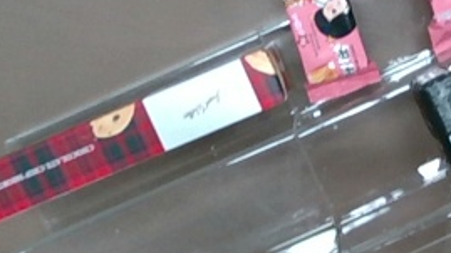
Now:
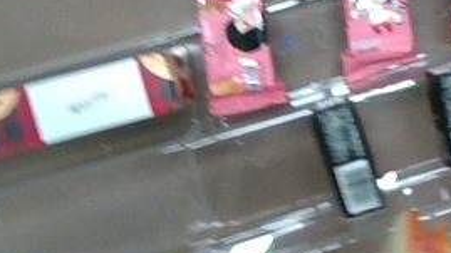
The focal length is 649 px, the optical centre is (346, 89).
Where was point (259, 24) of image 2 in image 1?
[345, 9]
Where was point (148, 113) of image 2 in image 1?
[257, 108]
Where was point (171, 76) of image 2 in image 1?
[274, 70]
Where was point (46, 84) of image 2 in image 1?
[159, 95]
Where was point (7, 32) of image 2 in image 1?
[101, 52]
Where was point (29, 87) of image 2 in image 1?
[144, 100]
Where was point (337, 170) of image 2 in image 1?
out of view
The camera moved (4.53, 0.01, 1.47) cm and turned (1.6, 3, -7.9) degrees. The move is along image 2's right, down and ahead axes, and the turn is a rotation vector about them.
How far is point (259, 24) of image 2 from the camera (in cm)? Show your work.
Same point in image 1: (345, 9)
Lens distortion: small
With the camera's turn undone = (345, 9) rotated by (-1.6, -3, 7.9) degrees = (321, 25)
Parallax in x = 321 − 259 = 62 px
Pixels from centre = 321 − 346 = -25 px
Depth = (focal length × move right − pixels from centre × move ahead) / parallax = (649 × 4.53 − (-25) × 1.47) / 62 = (2939.97 − (-36.75)) / 62 = 2976.72 / 62 = 48.0 cm
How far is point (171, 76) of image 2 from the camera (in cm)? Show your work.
Same point in image 1: (274, 70)
Lens distortion: small
With the camera's turn undone = (274, 70) rotated by (-1.6, -3, 7.9) degrees = (242, 76)
Parallax in x = 242 − 171 = 71 px
Pixels from centre = 242 − 346 = -104 px
Depth = (focal length × move right − pixels from centre × move ahead) / parallax = (649 × 4.53 − (-104) × 1.47) / 71 = (2939.97 − (-152.88)) / 71 = 3092.85 / 71 = 43.6 cm
